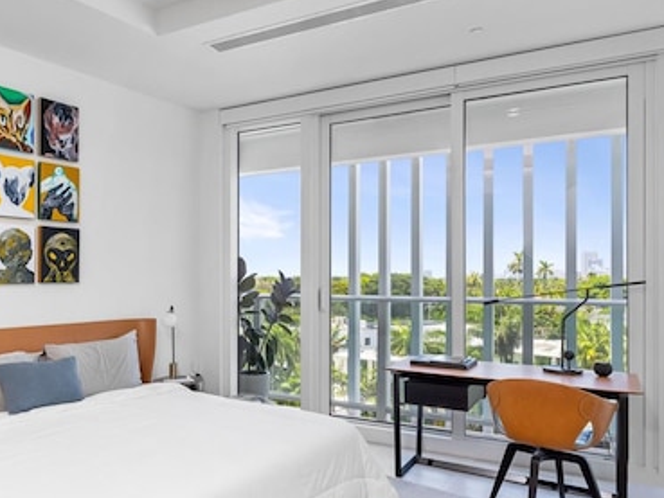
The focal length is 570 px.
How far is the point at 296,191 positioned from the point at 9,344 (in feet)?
8.48

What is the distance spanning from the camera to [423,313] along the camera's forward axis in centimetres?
454

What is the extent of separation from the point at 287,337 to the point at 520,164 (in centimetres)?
229

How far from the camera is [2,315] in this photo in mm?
3298

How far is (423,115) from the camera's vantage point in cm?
457

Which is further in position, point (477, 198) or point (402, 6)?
point (477, 198)

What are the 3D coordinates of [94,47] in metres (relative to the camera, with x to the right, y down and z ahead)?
(-1.50, -1.27, 3.51)

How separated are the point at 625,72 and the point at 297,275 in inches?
103

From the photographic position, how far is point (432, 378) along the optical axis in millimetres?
3564

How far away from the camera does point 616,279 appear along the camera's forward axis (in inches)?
155

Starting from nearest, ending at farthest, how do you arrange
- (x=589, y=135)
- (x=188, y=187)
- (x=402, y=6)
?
(x=402, y=6) < (x=589, y=135) < (x=188, y=187)

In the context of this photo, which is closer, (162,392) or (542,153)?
(162,392)

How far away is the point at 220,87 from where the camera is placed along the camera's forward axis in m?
4.42

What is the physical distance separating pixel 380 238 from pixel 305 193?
709 millimetres

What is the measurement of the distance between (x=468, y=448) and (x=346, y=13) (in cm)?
295

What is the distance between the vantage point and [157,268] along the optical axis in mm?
4518

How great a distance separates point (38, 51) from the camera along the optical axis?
3.50 m

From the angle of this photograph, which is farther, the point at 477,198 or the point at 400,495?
the point at 477,198

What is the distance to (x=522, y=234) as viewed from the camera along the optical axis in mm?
4161

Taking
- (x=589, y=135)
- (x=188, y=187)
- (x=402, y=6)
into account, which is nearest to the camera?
(x=402, y=6)

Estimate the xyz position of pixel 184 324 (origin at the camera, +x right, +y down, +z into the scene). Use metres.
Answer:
(-1.29, 0.66, 4.79)

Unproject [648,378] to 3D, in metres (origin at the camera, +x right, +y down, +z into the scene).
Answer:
(1.87, 0.79, 3.73)

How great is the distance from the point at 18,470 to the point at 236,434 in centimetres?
98
